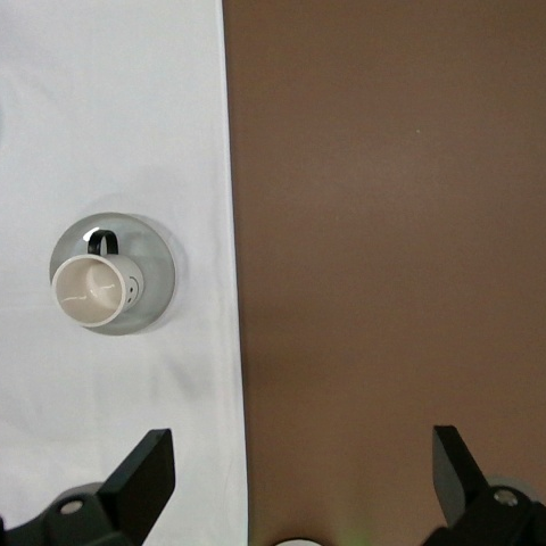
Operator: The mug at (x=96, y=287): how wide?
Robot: About 11.5 centimetres, judging by the image.
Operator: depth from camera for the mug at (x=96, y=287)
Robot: Its depth is about 66.1 centimetres.
